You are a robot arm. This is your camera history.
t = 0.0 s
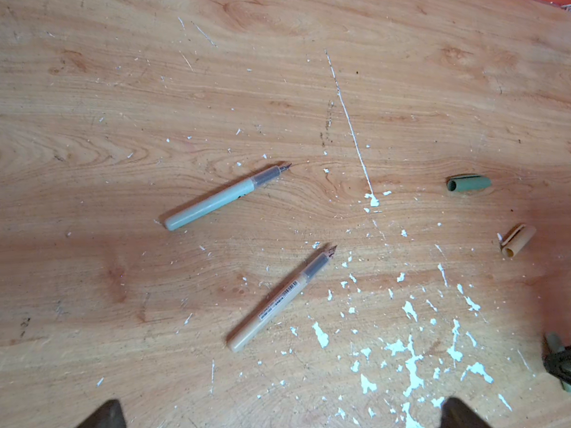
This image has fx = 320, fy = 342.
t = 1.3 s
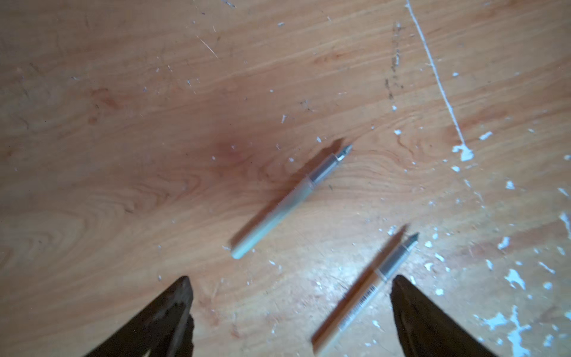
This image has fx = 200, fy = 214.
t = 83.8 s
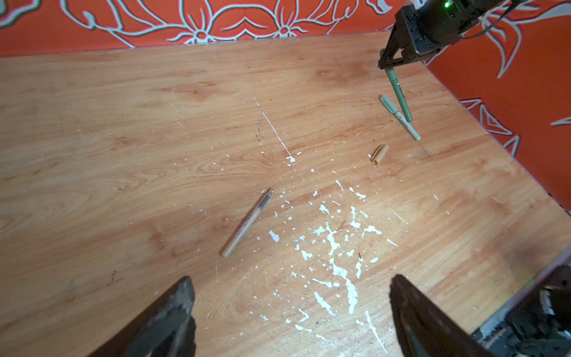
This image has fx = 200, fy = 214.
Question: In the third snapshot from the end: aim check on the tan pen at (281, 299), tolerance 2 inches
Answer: No.

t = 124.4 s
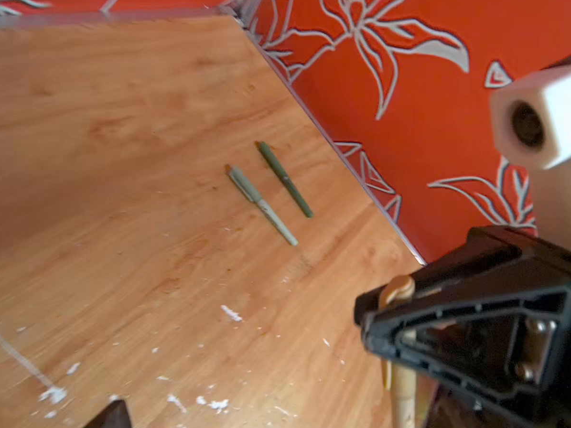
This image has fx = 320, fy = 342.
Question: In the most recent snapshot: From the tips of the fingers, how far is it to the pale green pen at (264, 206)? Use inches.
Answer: The pale green pen at (264, 206) lies roughly 15.0 inches from the fingertips.

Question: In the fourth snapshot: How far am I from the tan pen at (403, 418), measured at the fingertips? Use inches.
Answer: The distance separating the tan pen at (403, 418) from the fingertips is 3.7 inches.

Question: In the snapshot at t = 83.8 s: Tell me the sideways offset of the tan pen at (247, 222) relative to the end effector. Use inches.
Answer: The horizontal offset in the image from the tool tip to the tan pen at (247, 222) is 2.5 inches to the left.

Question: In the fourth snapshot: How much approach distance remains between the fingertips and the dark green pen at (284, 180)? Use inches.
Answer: Only counting the approach direction, the dark green pen at (284, 180) is forward of the fingertip plane by 17.0 inches.

